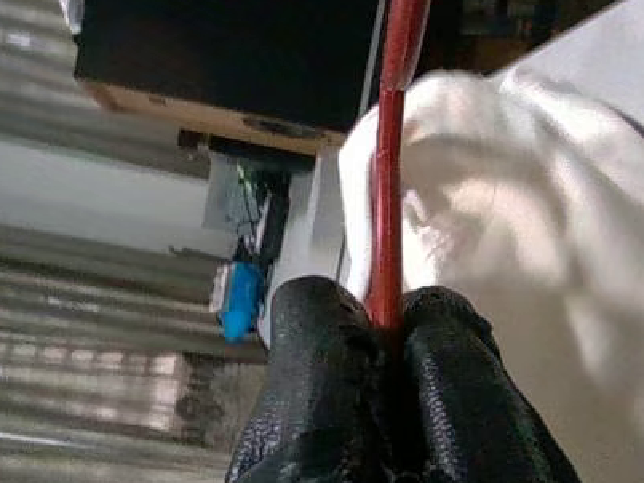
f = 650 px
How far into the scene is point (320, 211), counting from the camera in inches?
35.2 inches
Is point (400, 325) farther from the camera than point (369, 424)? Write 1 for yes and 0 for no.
1
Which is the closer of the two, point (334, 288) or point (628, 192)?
point (334, 288)
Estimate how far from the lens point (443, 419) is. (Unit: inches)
2.5 inches
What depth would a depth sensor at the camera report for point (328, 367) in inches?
2.7 inches
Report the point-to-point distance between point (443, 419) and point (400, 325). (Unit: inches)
0.9 inches
